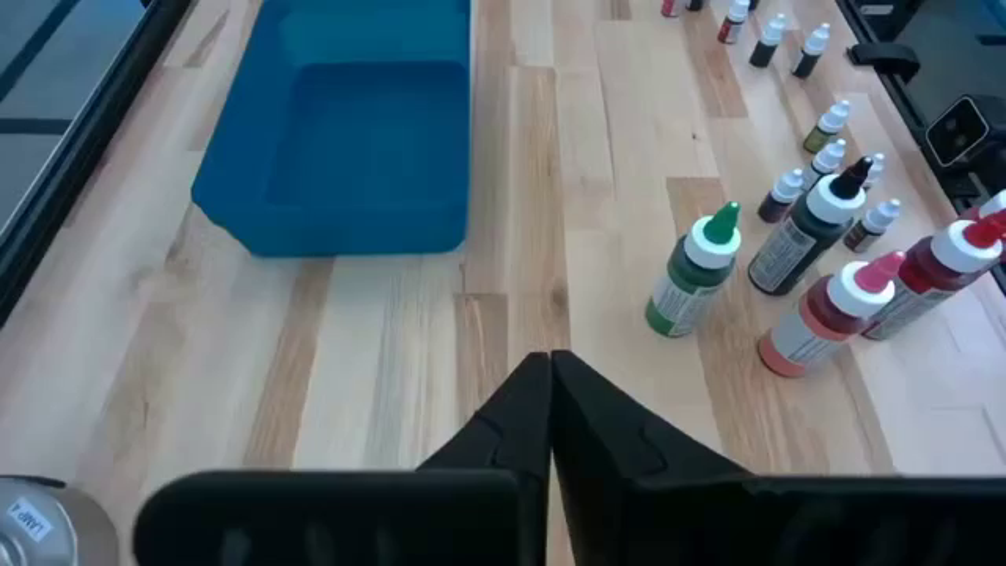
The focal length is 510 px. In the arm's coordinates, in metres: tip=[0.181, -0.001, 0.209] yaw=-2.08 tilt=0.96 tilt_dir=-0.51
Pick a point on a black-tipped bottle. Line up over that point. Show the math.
Black-tipped bottle: at (815, 225)
Spot straight below the gripper: (526, 543)
Error right in the picture ≈ 0.177 m
Error up in the picture ≈ 0.159 m
Picture right, in the arm's axes = (cos(yaw), sin(yaw)) = (cos(-2.08), sin(-2.08)) = (-0.487, -0.873)
Picture up, in the arm's axes = (-sin(yaw), cos(yaw)) = (0.873, -0.487)
Move = error right × picture right + error up × picture up = 0.177 × (-0.487, -0.873) + 0.159 × (0.873, -0.487) = (0.053, -0.232) m
Target = tip + move = (0.181, -0.001) + (0.053, -0.232) = (0.234, -0.233) m
Length of the move = √(0.053² + (-0.232)²) = 0.238 m
Lined up before moving (within 0.02 m)? 0.238 ≥ 0.02, so no
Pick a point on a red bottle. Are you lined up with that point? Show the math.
Red bottle: at (951, 257)
Spot straight below the gripper: (526, 543)
Error right in the picture ≈ 0.237 m
Error up in the picture ≈ 0.127 m
Picture right, in the arm's axes = (cos(yaw), sin(yaw)) = (cos(-2.08), sin(-2.08)) = (-0.487, -0.873)
Picture up, in the arm's axes = (-sin(yaw), cos(yaw)) = (0.873, -0.487)
Move = error right × picture right + error up × picture up = 0.237 × (-0.487, -0.873) + 0.127 × (0.873, -0.487) = (-0.005, -0.269) m
Target = tip + move = (0.181, -0.001) + (-0.005, -0.269) = (0.176, -0.270) m
Length of the move = √((-0.005)² + (-0.269)²) = 0.269 m
Lined up (within 0.02 m)? 0.269 ≥ 0.02, so no
